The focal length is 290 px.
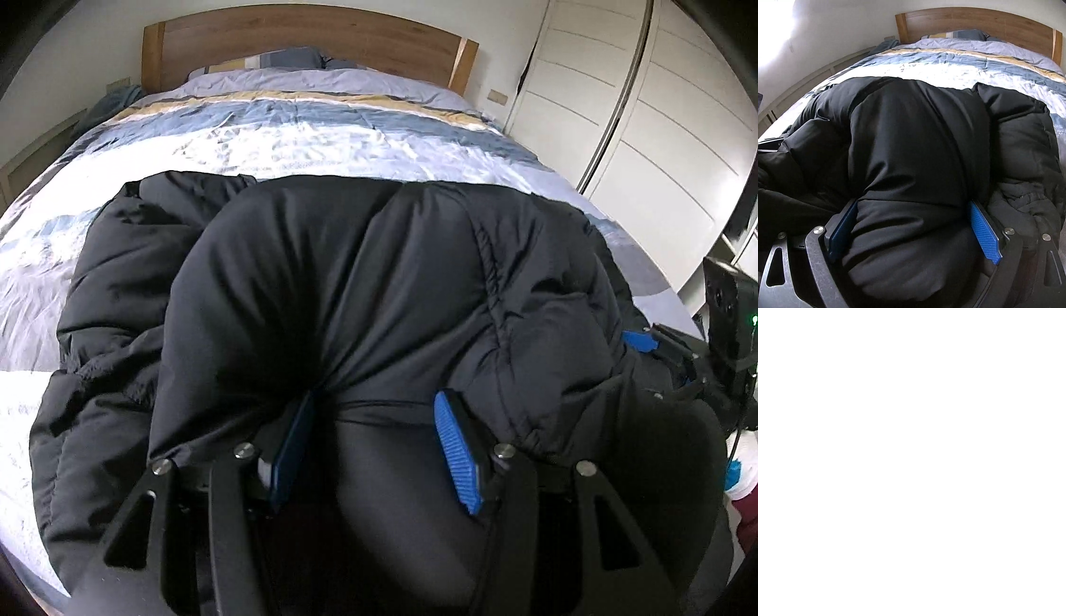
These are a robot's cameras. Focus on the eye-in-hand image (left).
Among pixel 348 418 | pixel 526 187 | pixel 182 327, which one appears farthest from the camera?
pixel 526 187

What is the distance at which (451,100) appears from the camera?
1065 mm

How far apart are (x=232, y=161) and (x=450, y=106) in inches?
45.76

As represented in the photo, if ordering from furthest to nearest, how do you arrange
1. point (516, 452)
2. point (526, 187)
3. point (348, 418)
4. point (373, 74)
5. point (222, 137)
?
point (373, 74) → point (526, 187) → point (222, 137) → point (348, 418) → point (516, 452)

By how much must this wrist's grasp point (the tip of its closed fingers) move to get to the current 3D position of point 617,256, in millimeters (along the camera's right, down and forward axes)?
(494, -167, 310)

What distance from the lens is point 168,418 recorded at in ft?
0.269

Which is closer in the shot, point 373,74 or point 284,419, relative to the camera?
point 284,419

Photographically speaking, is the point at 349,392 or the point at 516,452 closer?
the point at 516,452

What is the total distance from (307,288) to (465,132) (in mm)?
965

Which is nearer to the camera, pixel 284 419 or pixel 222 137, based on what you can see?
pixel 284 419

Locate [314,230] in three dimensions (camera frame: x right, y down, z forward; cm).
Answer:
(-2.5, -3.8, 11.7)

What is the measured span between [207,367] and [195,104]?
1.004 metres

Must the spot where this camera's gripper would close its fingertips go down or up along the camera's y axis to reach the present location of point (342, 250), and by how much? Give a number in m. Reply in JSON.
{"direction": "up", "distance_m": 0.064}

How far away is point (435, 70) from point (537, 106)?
0.731 m

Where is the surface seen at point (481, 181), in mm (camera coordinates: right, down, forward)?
(190, -249, 463)

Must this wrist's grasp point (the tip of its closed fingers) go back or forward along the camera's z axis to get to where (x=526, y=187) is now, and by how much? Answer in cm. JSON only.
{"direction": "forward", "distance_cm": 40.6}

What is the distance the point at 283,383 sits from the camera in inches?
4.24

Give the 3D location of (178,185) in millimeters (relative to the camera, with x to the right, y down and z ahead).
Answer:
(-121, -83, 137)

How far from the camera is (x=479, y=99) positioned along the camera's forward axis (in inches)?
55.46

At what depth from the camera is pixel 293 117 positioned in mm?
539

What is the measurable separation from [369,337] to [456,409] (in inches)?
1.74

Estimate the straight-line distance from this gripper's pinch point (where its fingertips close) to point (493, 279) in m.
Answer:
0.078

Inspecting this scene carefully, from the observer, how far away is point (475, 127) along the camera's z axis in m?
0.923

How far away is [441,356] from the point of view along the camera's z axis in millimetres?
123

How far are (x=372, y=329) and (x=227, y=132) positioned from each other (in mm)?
557

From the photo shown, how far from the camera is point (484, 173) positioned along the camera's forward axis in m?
0.502

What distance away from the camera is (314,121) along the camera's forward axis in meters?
0.536
